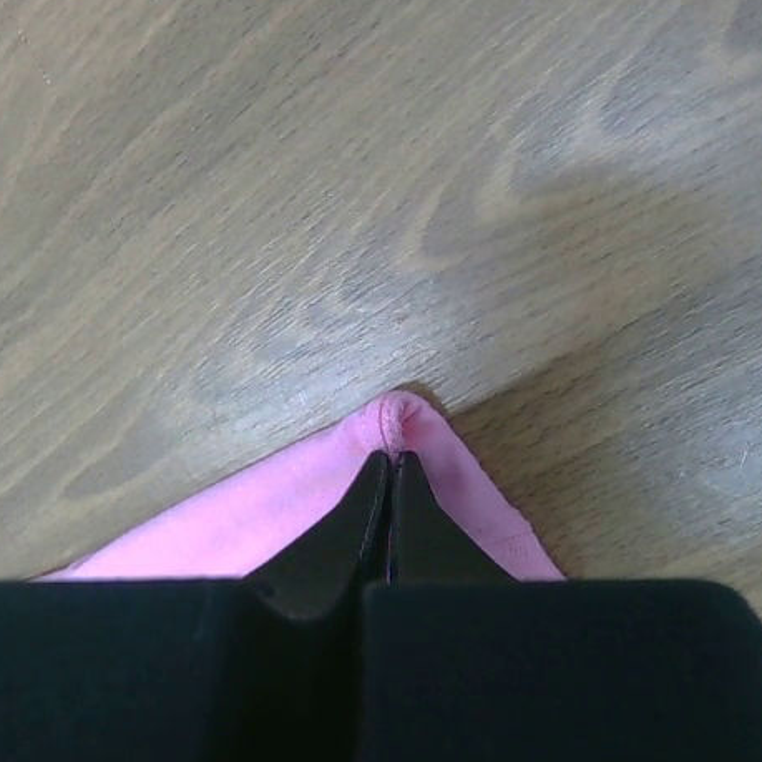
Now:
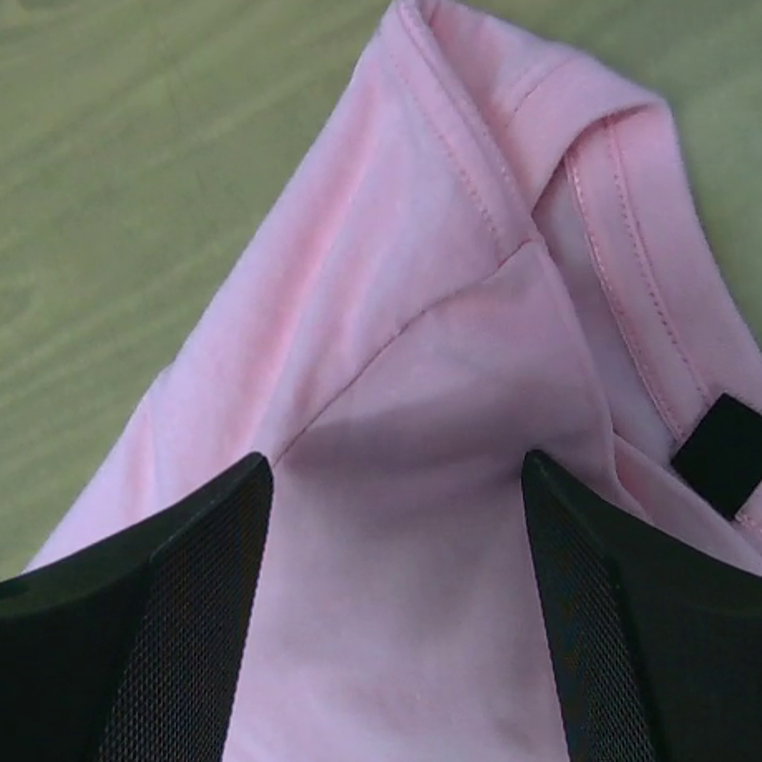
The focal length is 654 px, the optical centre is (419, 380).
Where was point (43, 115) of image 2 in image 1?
out of view
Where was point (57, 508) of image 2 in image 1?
out of view
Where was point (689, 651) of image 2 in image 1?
on the gripper
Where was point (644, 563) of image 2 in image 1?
on the gripper
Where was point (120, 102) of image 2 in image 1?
out of view
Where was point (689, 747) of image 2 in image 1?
on the gripper
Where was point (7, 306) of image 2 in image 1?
out of view
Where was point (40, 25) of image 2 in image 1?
out of view
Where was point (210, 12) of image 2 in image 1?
out of view
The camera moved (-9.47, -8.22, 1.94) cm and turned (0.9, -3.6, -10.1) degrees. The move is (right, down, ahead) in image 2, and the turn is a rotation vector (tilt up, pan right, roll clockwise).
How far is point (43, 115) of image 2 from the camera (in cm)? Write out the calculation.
Same point in image 1: out of view, so can't triangulate
Depth ≈ 19.3 cm
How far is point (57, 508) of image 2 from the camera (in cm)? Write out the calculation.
Same point in image 1: out of view, so can't triangulate
Depth ≈ 21.3 cm
